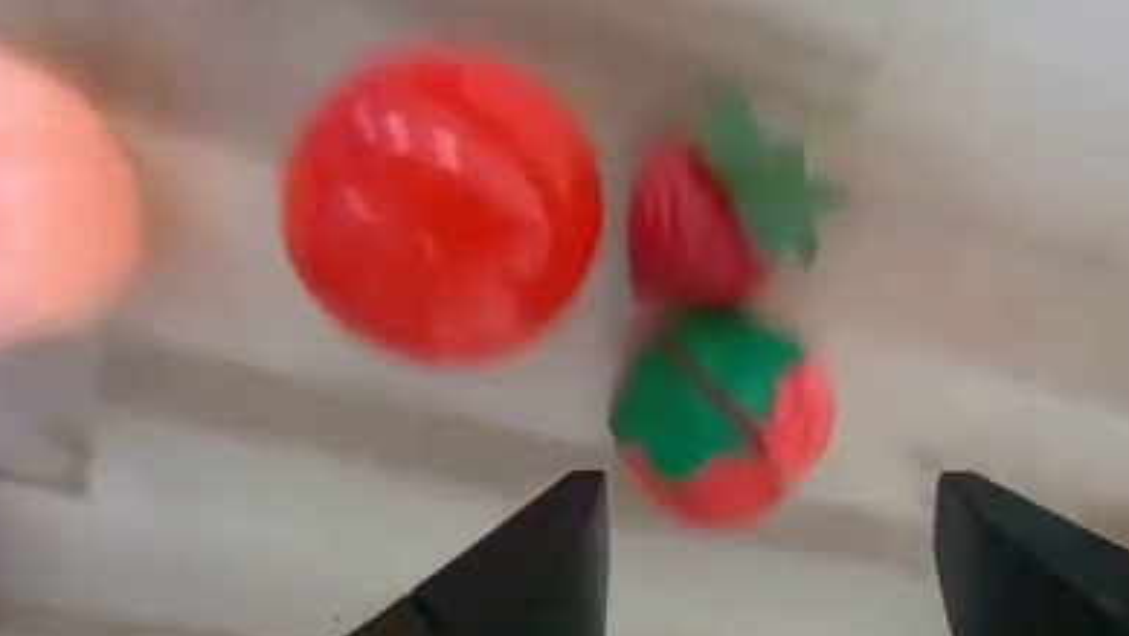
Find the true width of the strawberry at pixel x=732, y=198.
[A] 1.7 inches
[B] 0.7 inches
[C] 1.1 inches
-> A
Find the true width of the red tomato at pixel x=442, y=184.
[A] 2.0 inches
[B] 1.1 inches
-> A
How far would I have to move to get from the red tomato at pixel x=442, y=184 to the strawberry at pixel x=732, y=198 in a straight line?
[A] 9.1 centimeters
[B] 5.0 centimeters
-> B
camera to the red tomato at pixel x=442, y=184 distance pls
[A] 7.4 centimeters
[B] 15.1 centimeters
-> B
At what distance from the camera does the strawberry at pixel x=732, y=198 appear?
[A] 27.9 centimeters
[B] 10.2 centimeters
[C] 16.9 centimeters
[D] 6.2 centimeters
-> C
